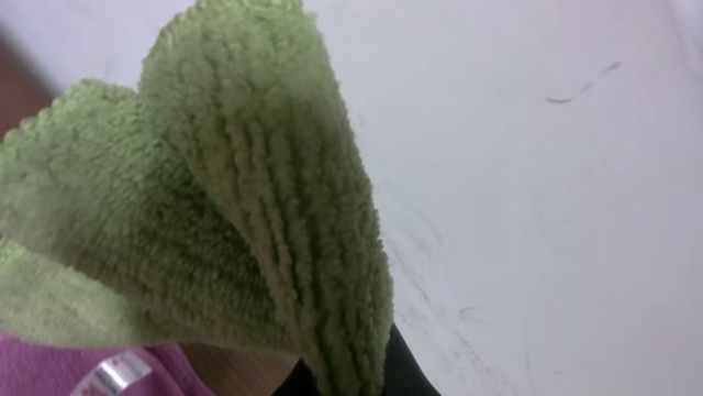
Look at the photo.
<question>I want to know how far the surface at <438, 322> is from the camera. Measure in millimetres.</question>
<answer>301 millimetres</answer>
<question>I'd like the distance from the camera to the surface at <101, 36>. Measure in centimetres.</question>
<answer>28.0 centimetres</answer>
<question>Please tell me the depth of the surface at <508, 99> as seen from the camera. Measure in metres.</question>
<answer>0.240 metres</answer>
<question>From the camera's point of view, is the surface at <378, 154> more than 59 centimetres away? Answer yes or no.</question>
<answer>No</answer>
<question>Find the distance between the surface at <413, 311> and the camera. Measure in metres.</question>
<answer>0.303 metres</answer>
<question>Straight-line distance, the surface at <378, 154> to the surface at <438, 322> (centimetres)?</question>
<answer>15.2 centimetres</answer>
